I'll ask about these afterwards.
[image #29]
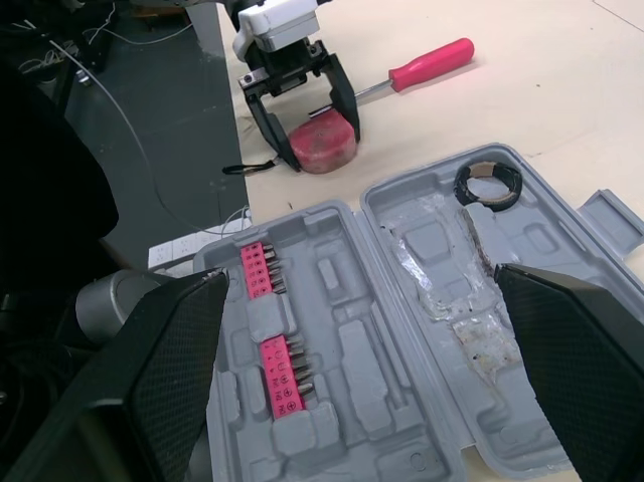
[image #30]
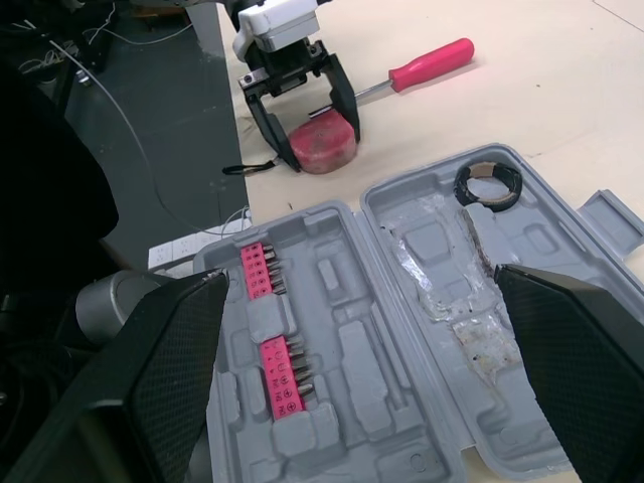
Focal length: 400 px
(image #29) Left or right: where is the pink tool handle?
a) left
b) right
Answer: b) right
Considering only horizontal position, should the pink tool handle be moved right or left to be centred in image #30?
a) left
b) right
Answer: a) left
